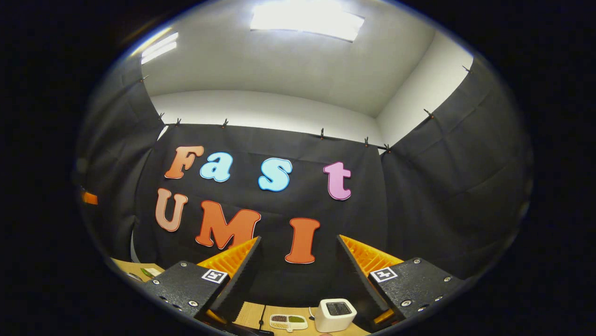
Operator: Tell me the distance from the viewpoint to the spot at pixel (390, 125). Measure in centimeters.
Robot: 190.2 cm.
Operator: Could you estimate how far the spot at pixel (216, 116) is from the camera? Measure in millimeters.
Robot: 1715 mm.
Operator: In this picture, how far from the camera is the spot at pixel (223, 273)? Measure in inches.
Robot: 2.3 in.
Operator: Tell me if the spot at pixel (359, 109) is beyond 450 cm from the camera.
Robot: No.
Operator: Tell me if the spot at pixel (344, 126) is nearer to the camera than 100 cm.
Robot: No.
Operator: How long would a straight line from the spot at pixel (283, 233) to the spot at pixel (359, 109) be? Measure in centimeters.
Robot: 248.6 cm.
